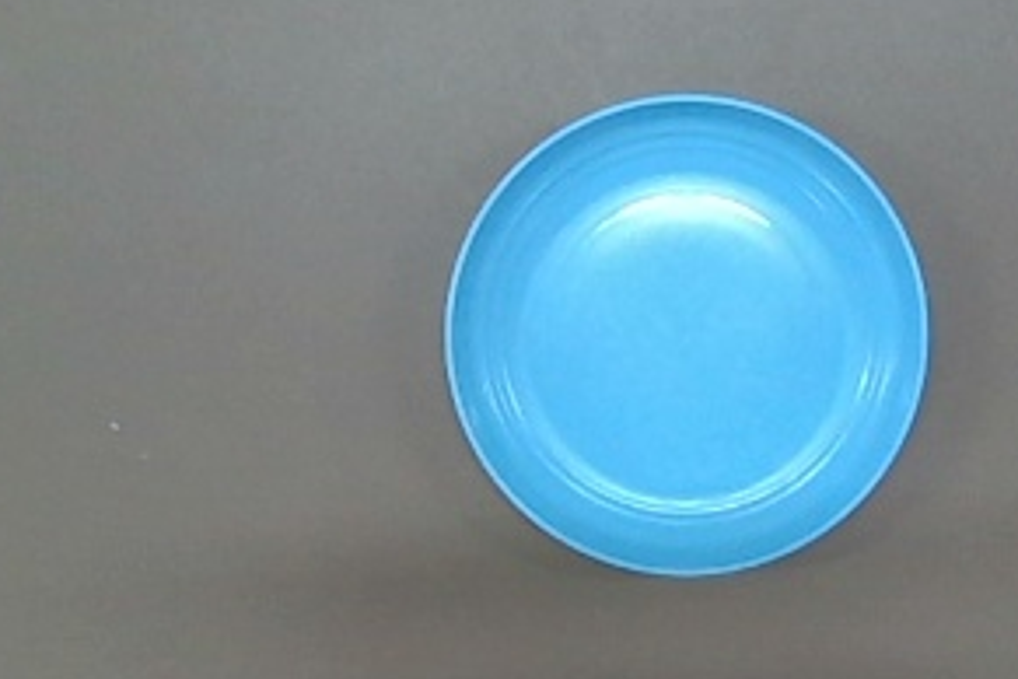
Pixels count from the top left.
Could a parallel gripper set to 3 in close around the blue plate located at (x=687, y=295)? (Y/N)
N
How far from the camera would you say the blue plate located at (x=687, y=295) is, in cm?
57
